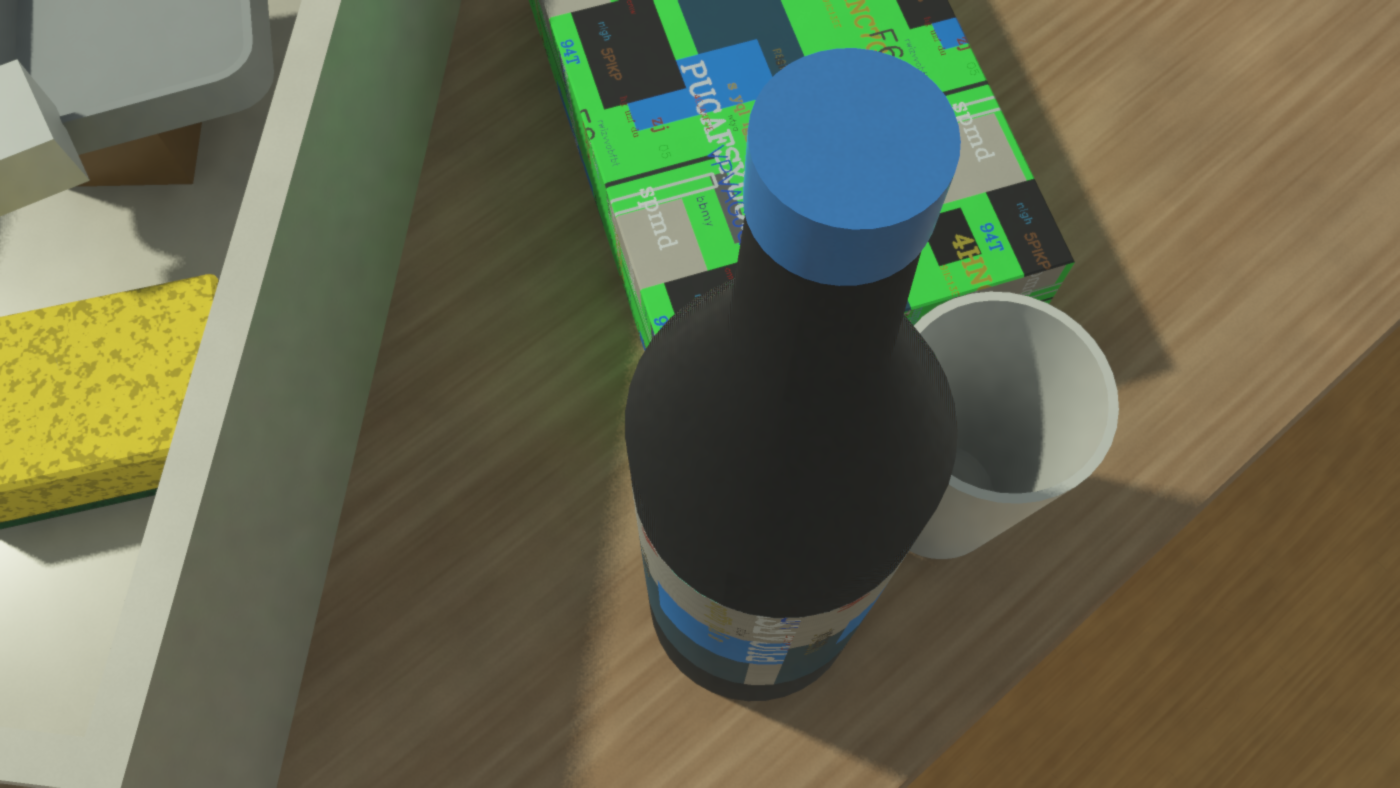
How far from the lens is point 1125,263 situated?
19.85 inches

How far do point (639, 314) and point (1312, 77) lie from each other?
32.2 cm

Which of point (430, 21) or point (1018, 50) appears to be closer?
point (430, 21)

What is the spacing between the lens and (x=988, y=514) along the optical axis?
372 millimetres

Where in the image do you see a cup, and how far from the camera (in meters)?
[1014,413], 0.428 meters

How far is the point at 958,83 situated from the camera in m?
0.47

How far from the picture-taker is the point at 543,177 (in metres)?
0.52

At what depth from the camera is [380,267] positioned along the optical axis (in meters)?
0.48

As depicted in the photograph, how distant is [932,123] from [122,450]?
1.156ft

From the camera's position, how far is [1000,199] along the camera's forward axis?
44.8 cm

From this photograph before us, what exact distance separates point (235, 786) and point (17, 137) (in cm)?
22.7

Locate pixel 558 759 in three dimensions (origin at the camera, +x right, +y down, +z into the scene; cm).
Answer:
(-5.0, 12.9, 43.0)

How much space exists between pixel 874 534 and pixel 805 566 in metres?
0.02

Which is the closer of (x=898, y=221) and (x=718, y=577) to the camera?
(x=898, y=221)

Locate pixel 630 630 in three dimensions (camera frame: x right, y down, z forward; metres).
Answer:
(-0.025, 0.086, 0.447)

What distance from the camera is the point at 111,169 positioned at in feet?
1.64

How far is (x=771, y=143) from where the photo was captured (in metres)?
0.17

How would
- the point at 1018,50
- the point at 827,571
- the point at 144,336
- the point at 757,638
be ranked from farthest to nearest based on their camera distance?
the point at 1018,50
the point at 144,336
the point at 757,638
the point at 827,571
